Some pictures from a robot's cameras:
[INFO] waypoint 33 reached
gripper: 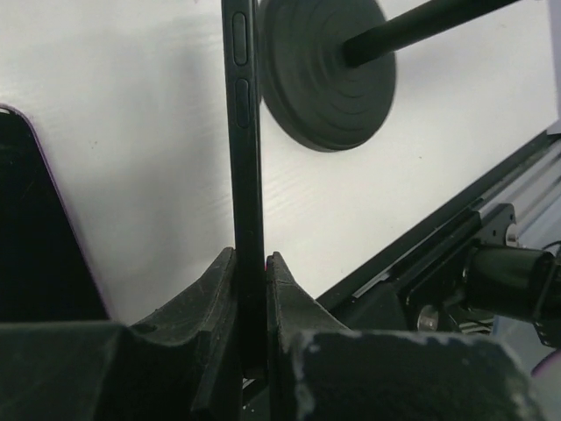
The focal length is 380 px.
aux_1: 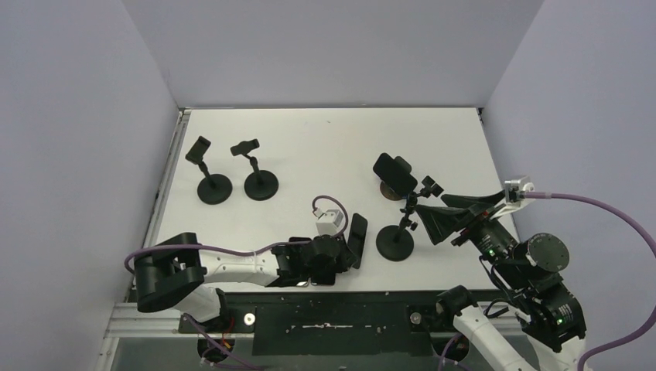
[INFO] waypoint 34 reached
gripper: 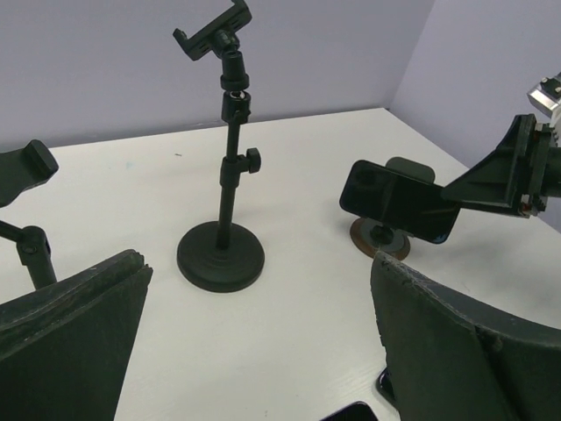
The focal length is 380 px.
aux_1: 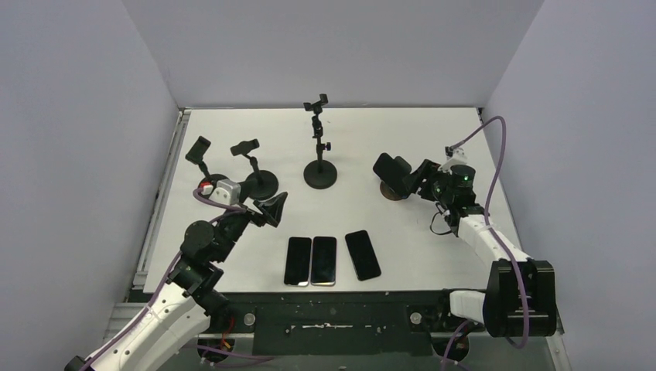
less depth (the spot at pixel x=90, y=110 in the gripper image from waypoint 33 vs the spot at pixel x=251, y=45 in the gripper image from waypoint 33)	spot at pixel x=251, y=45 in the gripper image from waypoint 33
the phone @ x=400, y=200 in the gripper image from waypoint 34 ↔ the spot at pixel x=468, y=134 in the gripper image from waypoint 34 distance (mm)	454
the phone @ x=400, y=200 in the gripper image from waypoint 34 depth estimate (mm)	516
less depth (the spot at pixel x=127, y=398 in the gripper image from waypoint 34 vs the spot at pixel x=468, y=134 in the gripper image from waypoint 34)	spot at pixel x=127, y=398 in the gripper image from waypoint 34
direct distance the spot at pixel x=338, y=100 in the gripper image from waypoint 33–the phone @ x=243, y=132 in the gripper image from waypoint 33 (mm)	150
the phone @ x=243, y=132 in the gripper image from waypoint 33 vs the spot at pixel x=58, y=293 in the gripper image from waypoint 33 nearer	phone @ x=243, y=132 in the gripper image from waypoint 33
